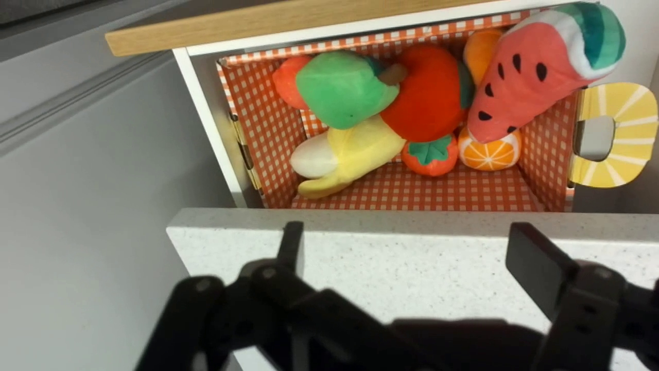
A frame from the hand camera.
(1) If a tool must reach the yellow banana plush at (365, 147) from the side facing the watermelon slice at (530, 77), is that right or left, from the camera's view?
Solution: right
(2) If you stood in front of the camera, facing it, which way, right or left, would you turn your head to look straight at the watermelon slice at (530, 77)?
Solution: left
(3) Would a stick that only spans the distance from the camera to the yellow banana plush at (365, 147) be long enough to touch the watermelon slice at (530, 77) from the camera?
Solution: yes
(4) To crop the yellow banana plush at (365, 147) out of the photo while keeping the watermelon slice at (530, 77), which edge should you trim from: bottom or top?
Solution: bottom
